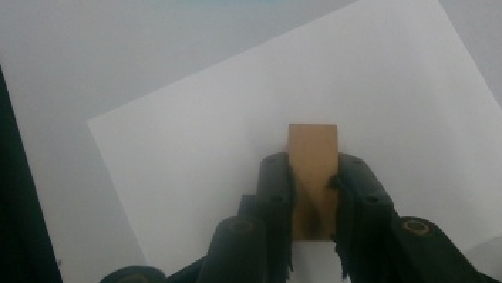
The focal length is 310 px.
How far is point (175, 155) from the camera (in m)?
0.12
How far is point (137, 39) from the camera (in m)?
0.12
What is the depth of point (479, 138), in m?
0.12
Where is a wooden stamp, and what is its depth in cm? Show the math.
Pixel: (312, 177)
Endpoints: (313, 124), (313, 239)
Size in pixels = 239 - 124 = 115 px
Actual size ≈ 3.4 cm
Depth = focal length * actual size / size in pixels = 310 * 3.4 / 115 = 9.2 cm
